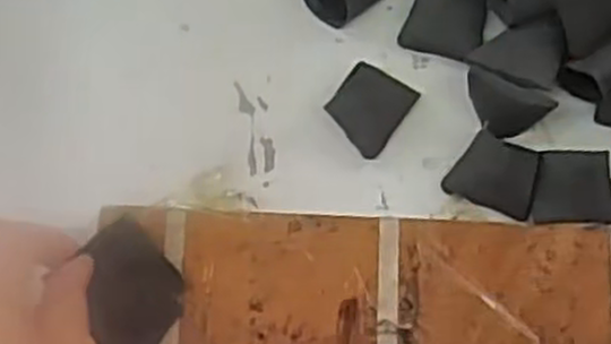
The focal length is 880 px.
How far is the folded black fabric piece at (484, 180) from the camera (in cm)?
42.7
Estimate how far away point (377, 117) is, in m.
0.43
